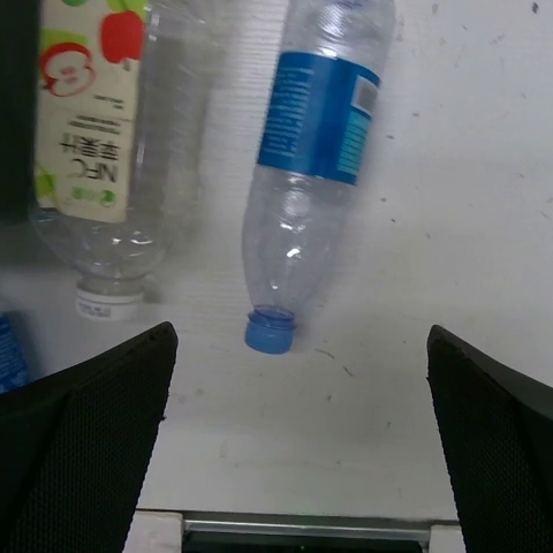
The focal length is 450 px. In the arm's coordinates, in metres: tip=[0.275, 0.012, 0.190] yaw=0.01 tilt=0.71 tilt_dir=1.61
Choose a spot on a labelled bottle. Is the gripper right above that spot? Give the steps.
Labelled bottle: pixel (335, 45)
Where the gripper would land: (317, 267)
Offset right in the picture: about 0.011 m
Offset up in the picture: about 0.127 m
Picture right, in the arm's axes = (cos(yaw), sin(yaw)) = (cos(0.01), sin(0.01)) = (1.000, 0.010)
Picture up, in the arm's axes = (-sin(yaw), cos(yaw)) = (-0.010, 1.000)
Move = offset right * picture right + offset up * picture up = 0.011 * (1.000, 0.010) + 0.127 * (-0.010, 1.000) = (0.010, 0.127) m
Goal = tip + move = (0.275, 0.012) + (0.010, 0.127) = (0.285, 0.139) m
Length of the move = sqrt(0.010^2 + 0.127^2) = 0.127 m
Lined up (within 0.02 m)? 0.127 >= 0.02, so no
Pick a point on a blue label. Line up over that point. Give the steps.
Blue label: pixel (323, 103)
Where the gripper would land: (317, 267)
Offset right in the picture: about 0.004 m
Offset up in the picture: about 0.096 m
Picture right, in the arm's axes = (cos(yaw), sin(yaw)) = (cos(0.01), sin(0.01)) = (1.000, 0.010)
Picture up, in the arm's axes = (-sin(yaw), cos(yaw)) = (-0.010, 1.000)
Move = offset right * picture right + offset up * picture up = 0.004 * (1.000, 0.010) + 0.096 * (-0.010, 1.000) = (0.003, 0.096) m
Goal = tip + move = (0.275, 0.012) + (0.003, 0.096) = (0.278, 0.108) m
Length of the move = sqrt(0.003^2 + 0.096^2) = 0.096 m
Lined up to begin with (within 0.02 m)? 0.096 >= 0.02, so no
